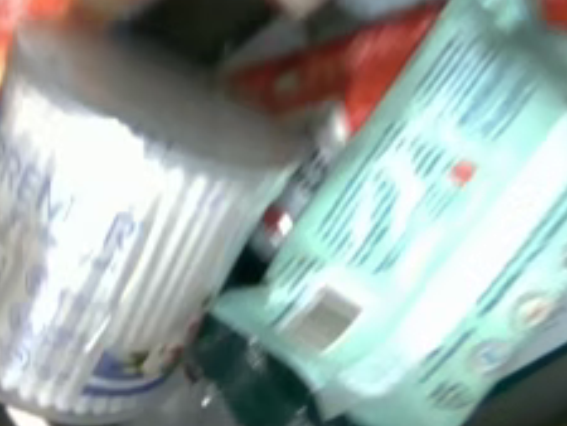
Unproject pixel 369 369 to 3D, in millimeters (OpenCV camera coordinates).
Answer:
(24, 45, 247)

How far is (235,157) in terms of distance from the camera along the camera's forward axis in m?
0.19

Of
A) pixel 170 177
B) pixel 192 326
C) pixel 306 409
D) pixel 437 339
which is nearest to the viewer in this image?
pixel 170 177

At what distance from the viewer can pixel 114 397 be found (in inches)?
8.32

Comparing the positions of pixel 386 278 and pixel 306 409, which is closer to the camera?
pixel 386 278

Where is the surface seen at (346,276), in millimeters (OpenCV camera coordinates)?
(17, 17, 234)

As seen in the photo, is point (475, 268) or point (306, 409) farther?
point (306, 409)

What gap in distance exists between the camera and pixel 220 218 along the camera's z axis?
0.649ft

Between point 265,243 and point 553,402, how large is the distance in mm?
99

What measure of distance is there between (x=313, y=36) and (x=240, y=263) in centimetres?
7.4

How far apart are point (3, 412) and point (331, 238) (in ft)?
0.38

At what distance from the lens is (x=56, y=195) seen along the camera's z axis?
183 millimetres

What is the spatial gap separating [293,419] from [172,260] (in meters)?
0.10

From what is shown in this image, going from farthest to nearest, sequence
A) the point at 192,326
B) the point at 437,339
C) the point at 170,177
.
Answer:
the point at 437,339
the point at 192,326
the point at 170,177

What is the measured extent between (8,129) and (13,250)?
0.03m

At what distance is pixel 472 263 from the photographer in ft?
0.75

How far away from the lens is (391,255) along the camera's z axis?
231 mm

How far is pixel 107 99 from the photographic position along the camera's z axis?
0.604 ft

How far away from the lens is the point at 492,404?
27.1 centimetres

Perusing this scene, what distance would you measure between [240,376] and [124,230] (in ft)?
0.34

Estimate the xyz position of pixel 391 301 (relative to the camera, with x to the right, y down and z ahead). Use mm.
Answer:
(29, 24, 235)

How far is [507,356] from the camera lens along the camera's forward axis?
24.5cm
